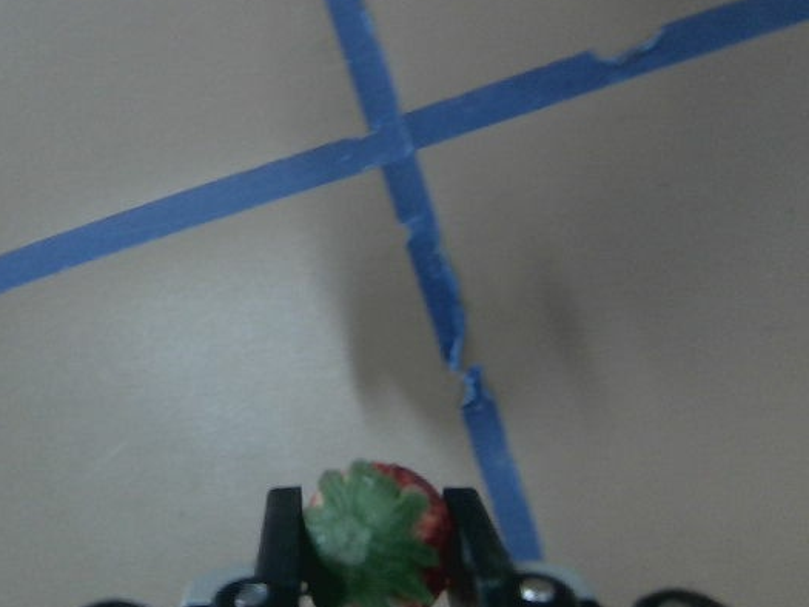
1. The strawberry at column 379, row 527 relative to the end effector axis, up/down, as seen from the wrist camera?
Up by 1.3 cm
2. What's the camera's distance to the strawberry at column 379, row 527?
About 13.5 cm
